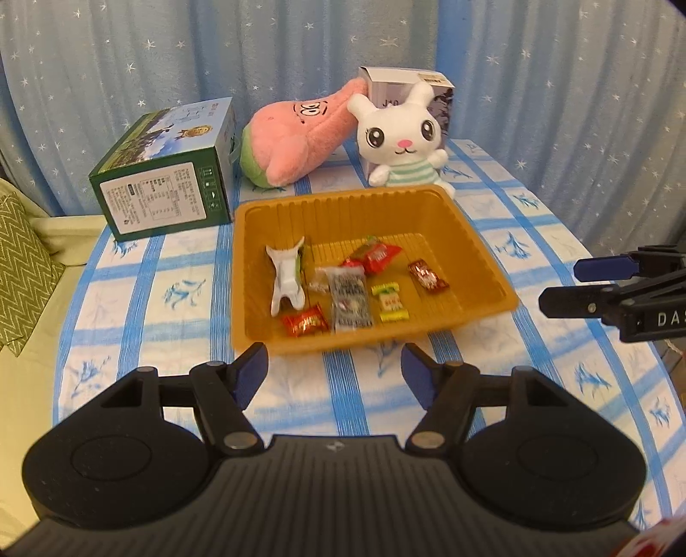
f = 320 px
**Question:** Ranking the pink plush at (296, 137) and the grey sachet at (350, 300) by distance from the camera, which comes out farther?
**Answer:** The pink plush, I'd say.

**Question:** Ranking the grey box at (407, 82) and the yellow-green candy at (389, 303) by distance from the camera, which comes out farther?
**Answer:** The grey box, I'd say.

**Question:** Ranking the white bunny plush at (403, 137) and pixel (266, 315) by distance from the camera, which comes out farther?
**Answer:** The white bunny plush at (403, 137), I'd say.

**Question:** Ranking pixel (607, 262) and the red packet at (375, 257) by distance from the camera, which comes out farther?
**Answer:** The red packet at (375, 257), I'd say.

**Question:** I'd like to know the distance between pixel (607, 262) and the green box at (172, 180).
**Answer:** Straight line: 49.1 cm.

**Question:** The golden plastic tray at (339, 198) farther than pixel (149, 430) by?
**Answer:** 33.6 cm, approximately.

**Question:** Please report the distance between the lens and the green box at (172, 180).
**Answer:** Depth: 38.3 cm.

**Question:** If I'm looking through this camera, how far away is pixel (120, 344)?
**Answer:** About 31.1 cm.

